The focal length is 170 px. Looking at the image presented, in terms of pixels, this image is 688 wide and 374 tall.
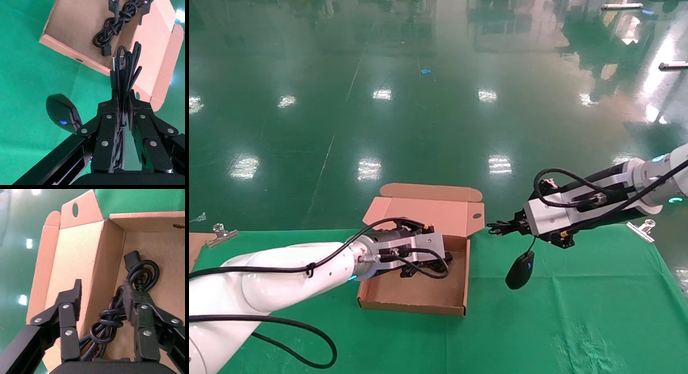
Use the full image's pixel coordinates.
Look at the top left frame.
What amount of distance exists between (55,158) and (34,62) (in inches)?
12.00

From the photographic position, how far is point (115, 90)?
14.6 centimetres

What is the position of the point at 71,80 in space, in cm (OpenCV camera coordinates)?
(-4.6, -2.6, 38.8)

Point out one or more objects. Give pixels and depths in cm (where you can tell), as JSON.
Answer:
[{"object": "mouse", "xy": [62, 113]}, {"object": "box", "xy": [68, 23], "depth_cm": 37.7}]

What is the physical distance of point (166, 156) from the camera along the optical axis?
7.5 cm

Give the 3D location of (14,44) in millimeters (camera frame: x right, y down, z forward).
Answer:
(-147, -92, 339)

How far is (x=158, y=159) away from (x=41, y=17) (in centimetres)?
36.1

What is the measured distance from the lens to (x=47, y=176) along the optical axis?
73mm

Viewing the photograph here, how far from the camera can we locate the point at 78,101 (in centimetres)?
39.8

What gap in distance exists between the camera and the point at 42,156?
1.225ft

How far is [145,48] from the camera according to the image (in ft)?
1.516

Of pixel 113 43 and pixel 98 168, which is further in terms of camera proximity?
pixel 113 43

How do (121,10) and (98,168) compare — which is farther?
(121,10)

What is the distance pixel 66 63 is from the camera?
1.253 feet

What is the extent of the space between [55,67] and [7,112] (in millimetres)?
127

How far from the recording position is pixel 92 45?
1.325ft

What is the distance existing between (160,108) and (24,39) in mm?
414
